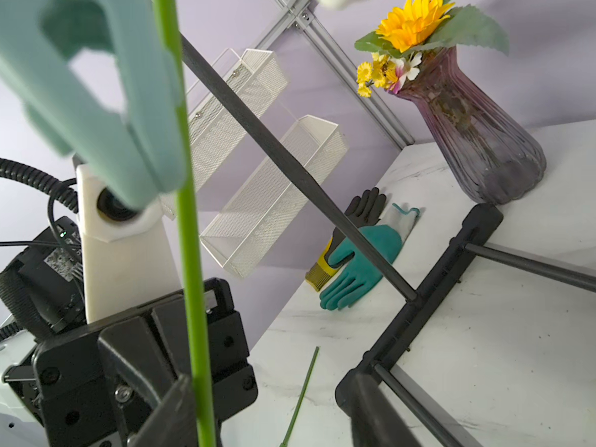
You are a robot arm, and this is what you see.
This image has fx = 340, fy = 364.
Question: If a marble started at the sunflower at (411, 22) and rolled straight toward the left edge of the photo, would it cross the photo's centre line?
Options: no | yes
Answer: yes

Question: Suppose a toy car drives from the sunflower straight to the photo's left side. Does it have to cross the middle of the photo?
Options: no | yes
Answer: yes

